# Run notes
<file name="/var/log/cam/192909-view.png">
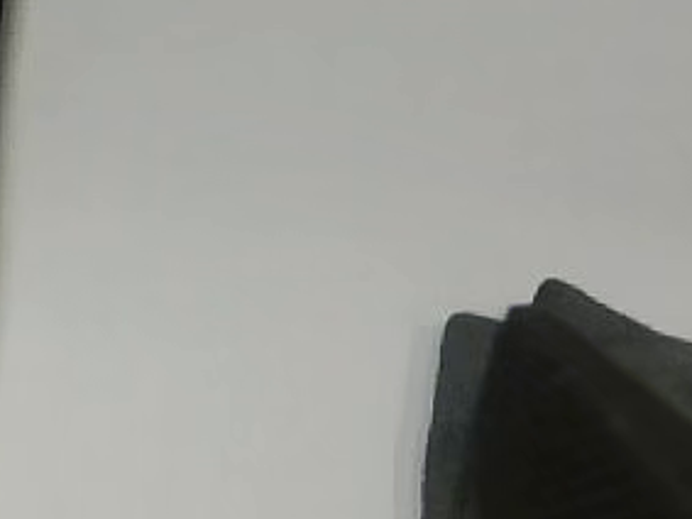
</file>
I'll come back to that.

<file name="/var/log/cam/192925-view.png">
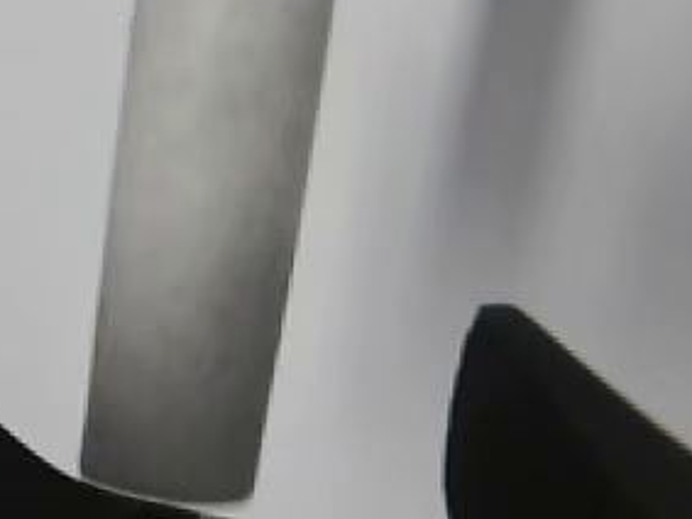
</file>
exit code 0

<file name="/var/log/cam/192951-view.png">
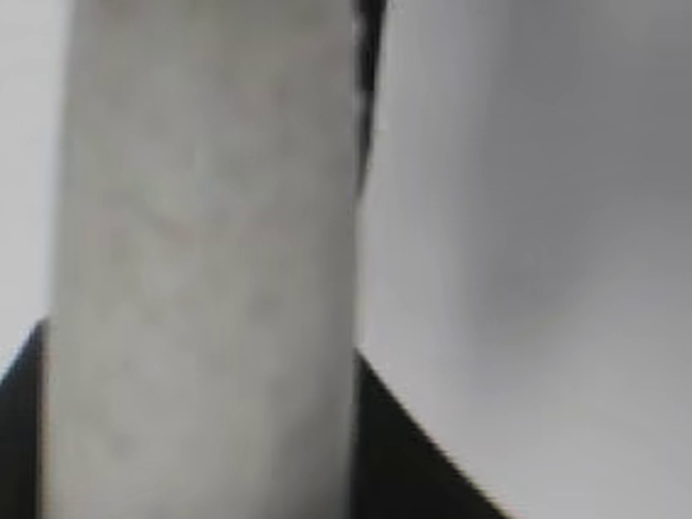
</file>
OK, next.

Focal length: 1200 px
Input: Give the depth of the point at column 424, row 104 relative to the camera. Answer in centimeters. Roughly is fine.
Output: roughly 21 cm
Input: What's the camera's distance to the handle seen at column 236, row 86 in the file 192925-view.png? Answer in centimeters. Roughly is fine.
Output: roughly 11 cm
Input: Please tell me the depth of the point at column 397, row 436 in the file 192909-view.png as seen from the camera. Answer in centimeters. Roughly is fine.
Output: roughly 38 cm
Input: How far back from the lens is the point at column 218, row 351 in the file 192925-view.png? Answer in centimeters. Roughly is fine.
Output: roughly 12 cm
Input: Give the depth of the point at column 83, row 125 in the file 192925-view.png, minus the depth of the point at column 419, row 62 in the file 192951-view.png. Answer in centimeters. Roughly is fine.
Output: 6 cm
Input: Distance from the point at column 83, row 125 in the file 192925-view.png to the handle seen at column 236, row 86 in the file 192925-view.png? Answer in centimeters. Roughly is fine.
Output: roughly 17 cm
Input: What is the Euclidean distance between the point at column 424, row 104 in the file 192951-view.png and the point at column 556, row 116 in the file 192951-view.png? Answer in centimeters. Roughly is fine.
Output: roughly 2 cm
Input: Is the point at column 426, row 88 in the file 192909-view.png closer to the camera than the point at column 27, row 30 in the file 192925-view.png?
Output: no
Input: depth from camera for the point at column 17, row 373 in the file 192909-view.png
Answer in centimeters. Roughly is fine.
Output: roughly 37 cm
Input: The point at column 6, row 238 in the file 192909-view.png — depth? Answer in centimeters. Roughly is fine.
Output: roughly 39 cm
